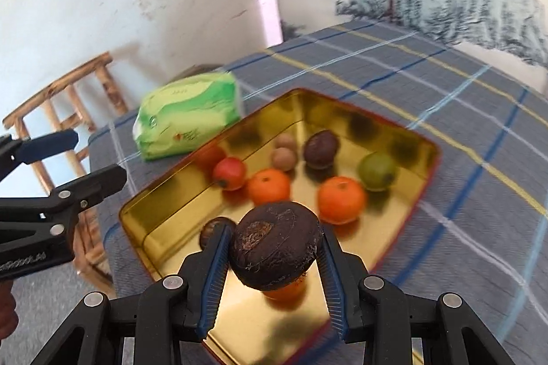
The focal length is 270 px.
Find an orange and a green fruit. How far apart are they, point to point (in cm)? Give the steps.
Orange: at (340, 196), depth ≈ 21.5 cm
Green fruit: at (377, 170), depth ≈ 23.4 cm
Difference in the image plane ≈ 4.5 cm
Depth difference = 23.4 − 21.5 = 1.9 cm
Distance = √(difference in the image plane² + depth difference²) = √(4.5² + 1.9²) = 4.9 cm
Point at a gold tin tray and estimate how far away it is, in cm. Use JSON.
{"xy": [254, 337], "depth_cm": 16.4}
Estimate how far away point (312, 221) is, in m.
0.105
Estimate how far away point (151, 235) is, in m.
0.236
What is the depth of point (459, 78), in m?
0.381
